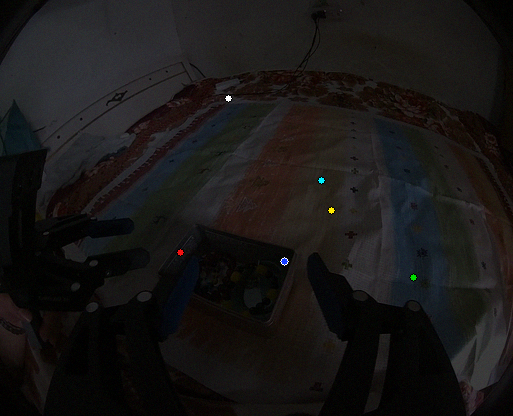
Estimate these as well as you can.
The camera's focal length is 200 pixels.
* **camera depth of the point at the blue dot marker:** 23 centimetres.
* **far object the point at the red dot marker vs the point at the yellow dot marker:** The point at the yellow dot marker.
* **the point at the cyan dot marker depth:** 38 centimetres.
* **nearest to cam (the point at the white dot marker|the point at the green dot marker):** The point at the green dot marker.
